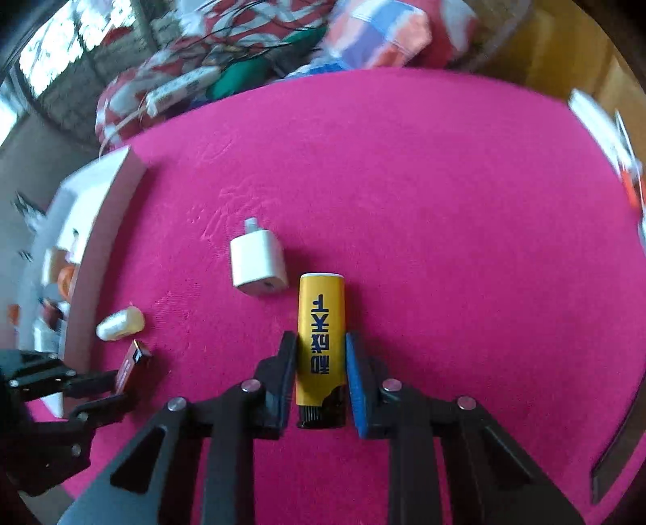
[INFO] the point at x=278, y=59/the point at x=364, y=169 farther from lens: point at x=278, y=59
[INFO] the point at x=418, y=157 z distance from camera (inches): 6.2
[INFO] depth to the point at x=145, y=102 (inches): 10.0
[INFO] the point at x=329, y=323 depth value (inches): 4.3
